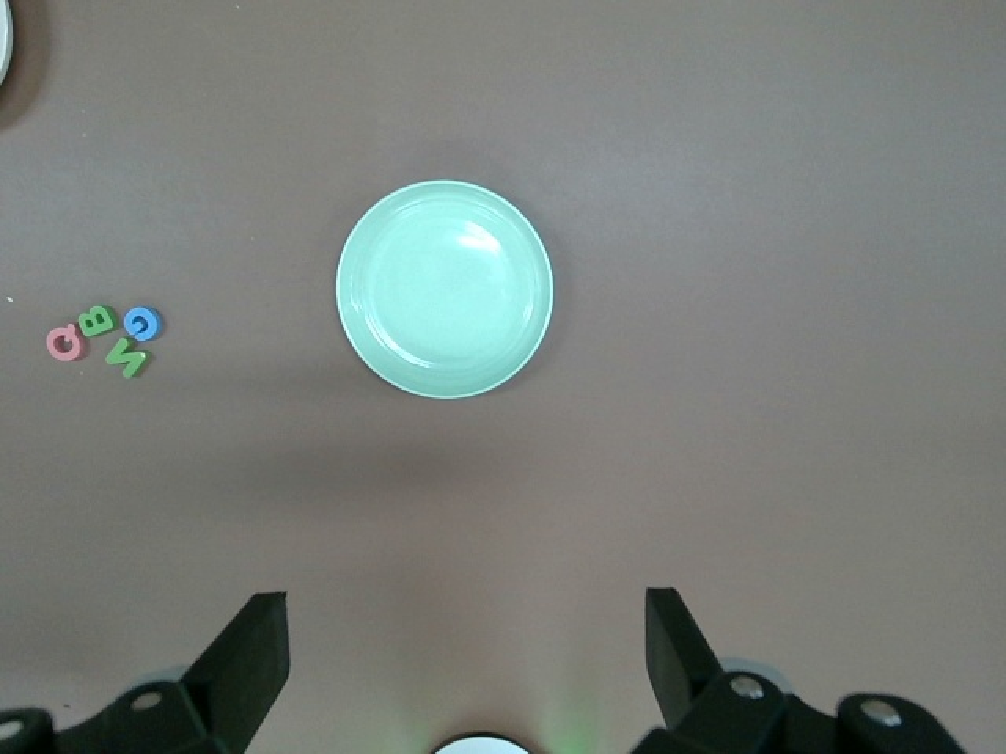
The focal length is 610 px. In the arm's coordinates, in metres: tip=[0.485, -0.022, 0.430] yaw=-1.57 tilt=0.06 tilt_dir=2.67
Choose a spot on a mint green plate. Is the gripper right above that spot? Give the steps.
Mint green plate: at (445, 274)
Going straight down, the gripper lands at: (503, 365)
Offset right in the image: about -0.054 m
Offset up in the image: about 0.086 m
Image right, in the arm's axes = (cos(yaw), sin(yaw)) = (cos(-1.57), sin(-1.57)) = (0.001, -1.000)
Image up, in the arm's axes = (-sin(yaw), cos(yaw)) = (1.000, 0.001)
Move = offset right * image right + offset up * image up = -0.054 * (0.001, -1.000) + 0.086 * (1.000, 0.001) = (0.086, 0.054) m
Target = tip + move = (0.485, -0.022) + (0.086, 0.054) = (0.571, 0.032) m
Distance to move = sqrt(0.086^2 + 0.054^2) = 0.102 m
Lined up (within 0.02 m)? 0.102 >= 0.02, so no
